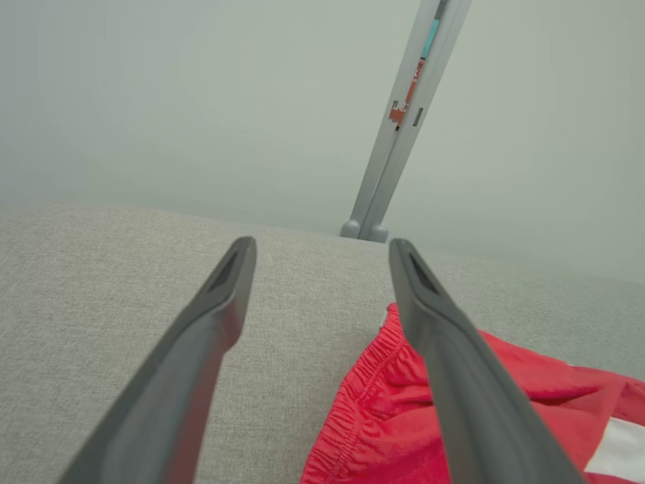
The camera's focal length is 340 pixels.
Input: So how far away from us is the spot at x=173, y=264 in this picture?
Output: 30.5 centimeters
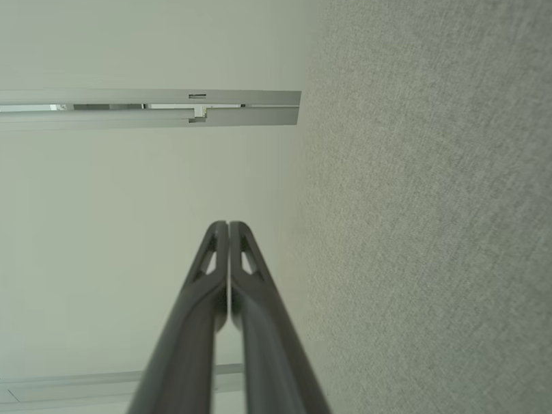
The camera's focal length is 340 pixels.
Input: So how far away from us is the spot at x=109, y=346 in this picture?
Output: 106.0 centimeters
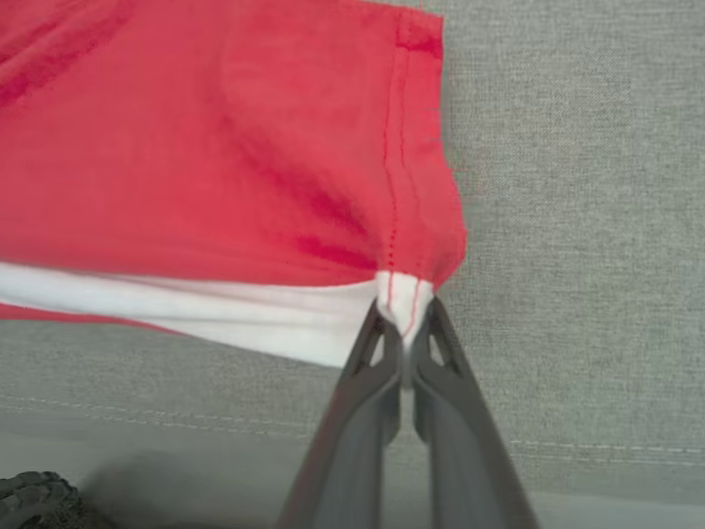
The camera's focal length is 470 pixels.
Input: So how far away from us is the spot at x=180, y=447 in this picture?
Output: 19.8 centimeters
